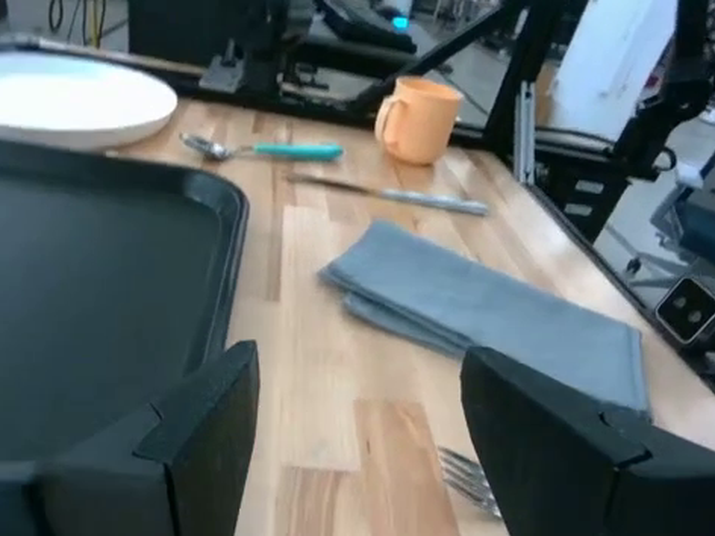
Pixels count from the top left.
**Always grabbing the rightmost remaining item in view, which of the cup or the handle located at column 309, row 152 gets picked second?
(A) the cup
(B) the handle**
(B)

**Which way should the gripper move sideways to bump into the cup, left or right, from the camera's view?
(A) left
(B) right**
(B)

